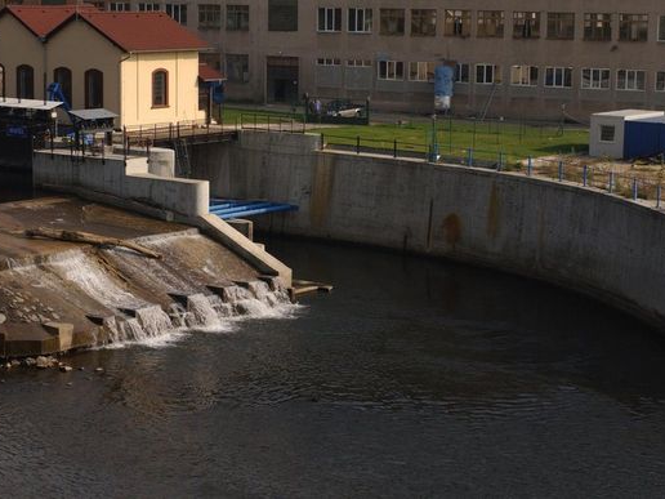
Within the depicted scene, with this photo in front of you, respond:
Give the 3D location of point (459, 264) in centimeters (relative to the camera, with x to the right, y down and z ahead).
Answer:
(650, 79, 7840)

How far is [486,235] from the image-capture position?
7731cm

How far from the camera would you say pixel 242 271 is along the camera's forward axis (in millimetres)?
68556

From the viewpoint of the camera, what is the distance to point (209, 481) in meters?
44.9

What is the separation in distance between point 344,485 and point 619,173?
35058mm

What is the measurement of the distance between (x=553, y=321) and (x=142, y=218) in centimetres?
2047

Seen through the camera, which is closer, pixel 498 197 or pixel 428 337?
pixel 428 337

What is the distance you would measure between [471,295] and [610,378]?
1428cm

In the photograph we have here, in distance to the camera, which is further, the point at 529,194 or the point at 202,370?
the point at 529,194

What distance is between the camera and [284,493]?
44.5m

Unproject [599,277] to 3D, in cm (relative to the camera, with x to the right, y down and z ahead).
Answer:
(1216, 129, 6983)

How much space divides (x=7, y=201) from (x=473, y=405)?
31918mm

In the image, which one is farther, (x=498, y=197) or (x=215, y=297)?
(x=498, y=197)

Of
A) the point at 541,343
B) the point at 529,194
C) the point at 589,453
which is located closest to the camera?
the point at 589,453

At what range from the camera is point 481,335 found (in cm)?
6274

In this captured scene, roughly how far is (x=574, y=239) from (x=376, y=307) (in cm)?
1092

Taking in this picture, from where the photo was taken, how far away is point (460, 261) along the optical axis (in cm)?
7866

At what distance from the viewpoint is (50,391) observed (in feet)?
172

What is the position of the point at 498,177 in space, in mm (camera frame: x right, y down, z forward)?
(8312, -3623, 76942)

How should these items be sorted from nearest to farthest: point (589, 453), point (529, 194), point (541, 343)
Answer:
point (589, 453), point (541, 343), point (529, 194)

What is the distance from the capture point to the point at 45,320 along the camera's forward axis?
57.7 meters

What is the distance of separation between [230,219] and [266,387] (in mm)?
24365

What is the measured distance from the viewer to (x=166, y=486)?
4450 cm
